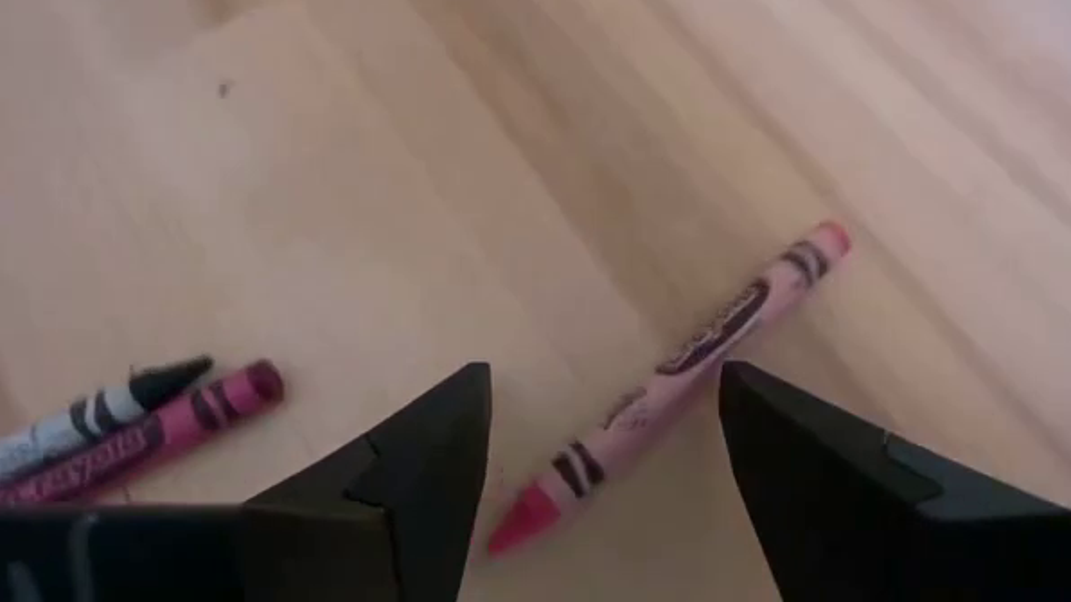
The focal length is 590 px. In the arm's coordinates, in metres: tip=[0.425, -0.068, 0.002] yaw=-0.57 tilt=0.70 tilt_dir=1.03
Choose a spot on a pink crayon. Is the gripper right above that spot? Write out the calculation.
Pink crayon: at (678, 387)
Going straight down, the gripper lands at: (609, 386)
Gap right in the image: about 0.013 m
Gap up in the image: about 0.000 m
Image right, in the arm's axes = (cos(yaw), sin(yaw)) = (cos(-0.57), sin(-0.57)) = (0.842, -0.540)
Image up, in the arm's axes = (-sin(yaw), cos(yaw)) = (0.540, 0.842)
Move = gap right * image right + gap up * image up = 0.013 * (0.842, -0.540) + 0.000 * (0.540, 0.842) = (0.011, -0.007) m
Goal = tip + move = (0.425, -0.068) + (0.011, -0.007) = (0.436, -0.075) m
Length of the move = sqrt(0.011^2 + (-0.007)^2) = 0.013 m
Lined up (within 0.02 m)? 0.013 < 0.02, so yes
